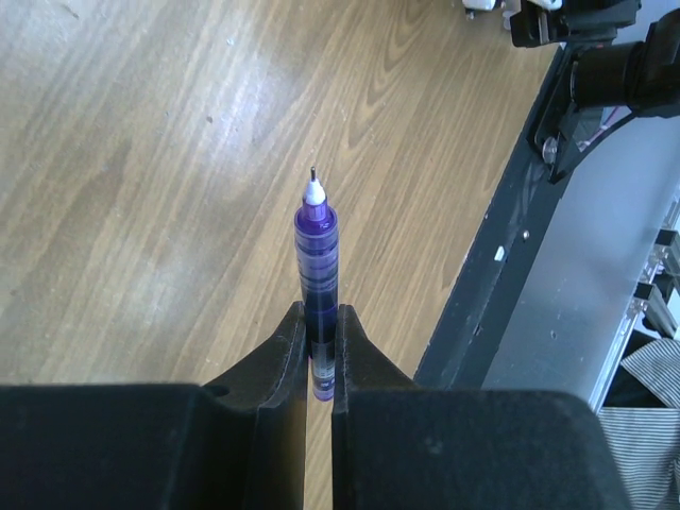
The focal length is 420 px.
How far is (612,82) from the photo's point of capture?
419 mm

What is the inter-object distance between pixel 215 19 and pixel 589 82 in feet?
1.292

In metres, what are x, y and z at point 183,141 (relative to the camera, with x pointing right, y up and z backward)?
(-0.091, 0.067, -0.235)

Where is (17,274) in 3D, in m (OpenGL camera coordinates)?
(-0.160, -0.007, -0.202)

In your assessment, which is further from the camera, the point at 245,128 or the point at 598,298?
the point at 598,298

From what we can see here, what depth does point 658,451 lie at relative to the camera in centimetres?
78.7

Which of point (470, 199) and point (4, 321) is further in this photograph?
point (470, 199)

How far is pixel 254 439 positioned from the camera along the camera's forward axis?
0.161ft

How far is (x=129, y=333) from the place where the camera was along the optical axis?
24.0 centimetres

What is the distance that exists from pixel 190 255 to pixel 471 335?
322 mm

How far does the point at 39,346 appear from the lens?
0.703 feet

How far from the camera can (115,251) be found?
0.226 metres

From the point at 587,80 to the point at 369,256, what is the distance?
317mm

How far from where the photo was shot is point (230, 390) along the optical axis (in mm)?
74

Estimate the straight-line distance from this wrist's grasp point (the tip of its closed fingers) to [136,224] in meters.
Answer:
0.141

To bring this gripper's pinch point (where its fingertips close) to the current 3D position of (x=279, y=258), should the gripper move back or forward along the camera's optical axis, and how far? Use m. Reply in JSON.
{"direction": "forward", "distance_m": 0.142}

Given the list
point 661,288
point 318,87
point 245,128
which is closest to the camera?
point 245,128

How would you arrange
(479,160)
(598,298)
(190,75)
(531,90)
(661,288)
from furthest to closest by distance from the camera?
1. (661,288)
2. (598,298)
3. (531,90)
4. (479,160)
5. (190,75)

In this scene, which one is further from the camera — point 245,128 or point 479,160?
point 479,160

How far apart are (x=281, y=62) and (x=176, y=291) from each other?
0.157 meters

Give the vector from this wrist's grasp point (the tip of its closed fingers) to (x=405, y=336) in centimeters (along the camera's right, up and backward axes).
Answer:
(6.5, -5.3, -24.3)

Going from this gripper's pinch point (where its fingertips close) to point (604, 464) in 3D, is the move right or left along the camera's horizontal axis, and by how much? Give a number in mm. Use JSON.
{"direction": "right", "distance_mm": 27}

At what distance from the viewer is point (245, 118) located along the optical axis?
255mm

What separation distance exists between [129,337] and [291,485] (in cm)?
20.9

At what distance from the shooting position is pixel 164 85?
0.223 metres

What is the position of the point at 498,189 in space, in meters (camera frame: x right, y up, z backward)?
(0.162, 0.073, -0.432)

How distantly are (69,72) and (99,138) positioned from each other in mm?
32
